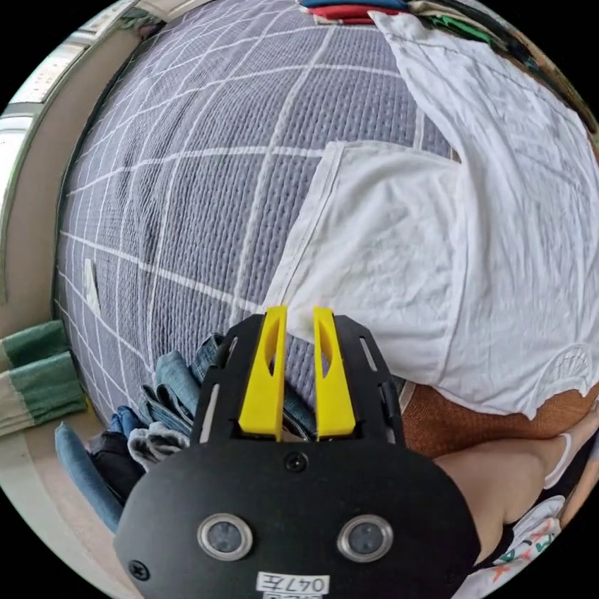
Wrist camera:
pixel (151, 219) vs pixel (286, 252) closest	pixel (286, 252)
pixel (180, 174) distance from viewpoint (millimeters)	313
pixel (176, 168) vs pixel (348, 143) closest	pixel (348, 143)
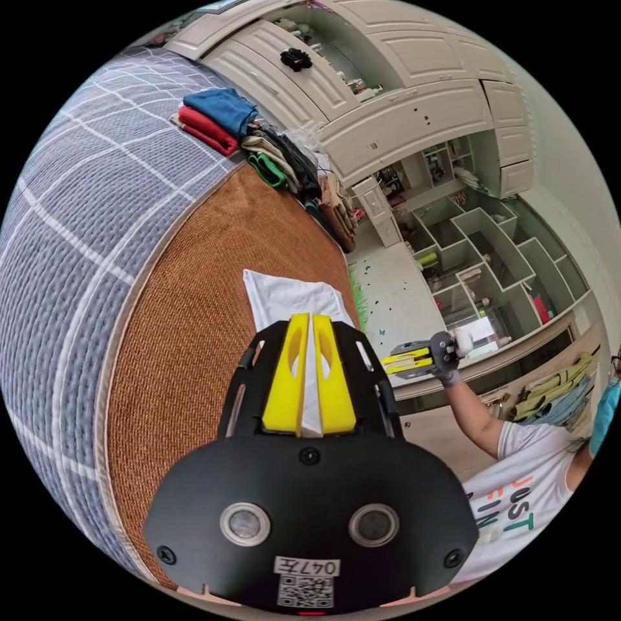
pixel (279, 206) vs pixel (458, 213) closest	pixel (279, 206)
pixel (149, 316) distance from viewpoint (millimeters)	182
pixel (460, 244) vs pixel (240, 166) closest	pixel (240, 166)
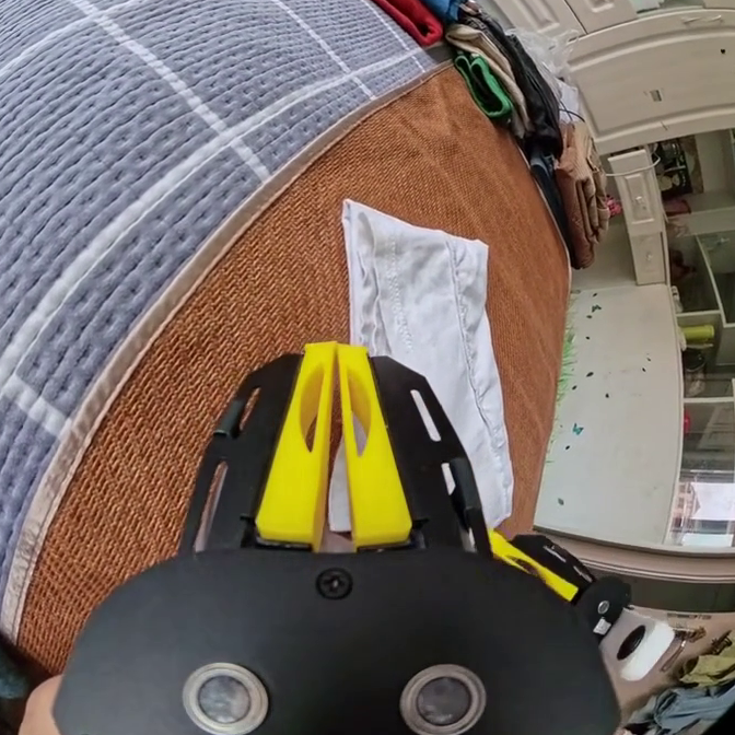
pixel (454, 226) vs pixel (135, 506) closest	pixel (135, 506)
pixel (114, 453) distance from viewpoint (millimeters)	150
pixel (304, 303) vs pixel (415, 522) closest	pixel (415, 522)
